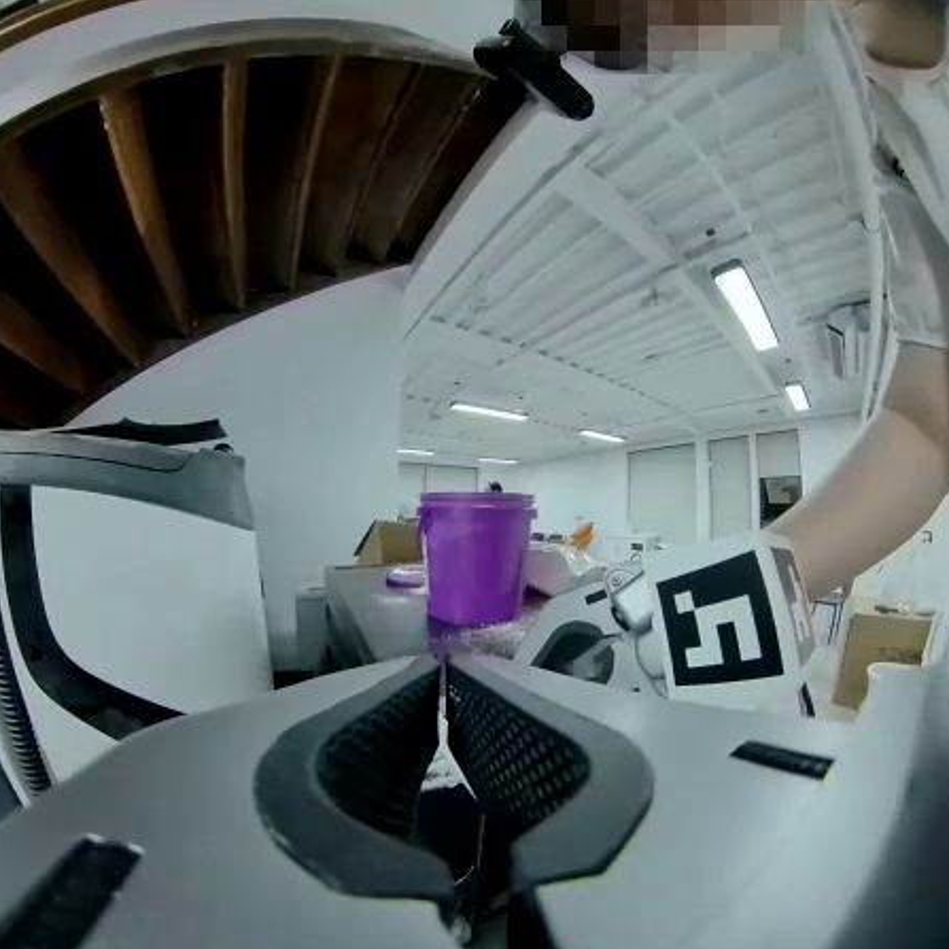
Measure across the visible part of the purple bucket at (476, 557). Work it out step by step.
Actual size: about 12.8 cm
Opposite edges: (425, 559), (527, 559)
Size in pixels = 527 - 425 = 102 px
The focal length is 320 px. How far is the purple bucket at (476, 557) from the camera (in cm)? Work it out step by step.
Depth = focal length * actual size / size in pixels = 320 * 12.8 / 102 = 40.2 cm
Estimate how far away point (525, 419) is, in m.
4.479
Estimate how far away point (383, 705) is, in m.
0.076
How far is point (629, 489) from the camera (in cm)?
537.8
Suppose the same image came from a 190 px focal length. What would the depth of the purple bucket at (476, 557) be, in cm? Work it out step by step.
Depth = focal length * actual size / size in pixels = 190 * 12.8 / 102 = 23.8 cm
